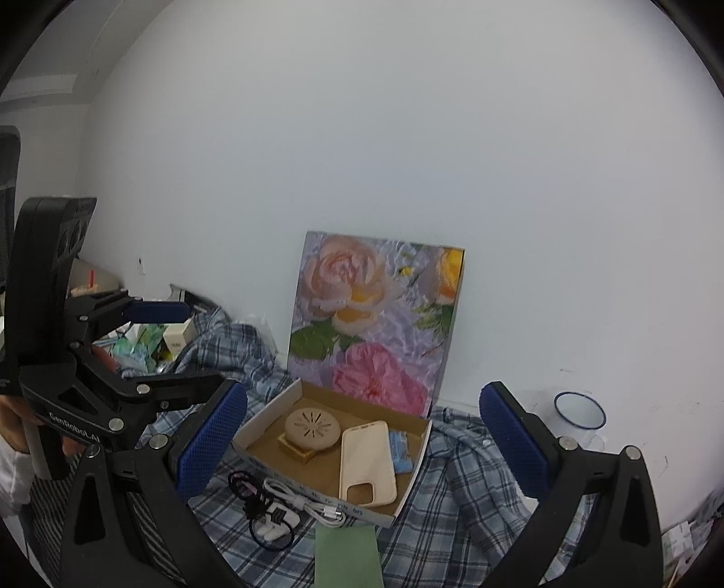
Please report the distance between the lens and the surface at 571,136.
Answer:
0.302 meters
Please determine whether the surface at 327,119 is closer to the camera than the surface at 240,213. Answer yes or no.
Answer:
yes
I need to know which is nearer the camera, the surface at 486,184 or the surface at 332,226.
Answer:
the surface at 486,184
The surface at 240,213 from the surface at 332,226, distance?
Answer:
0.256 meters
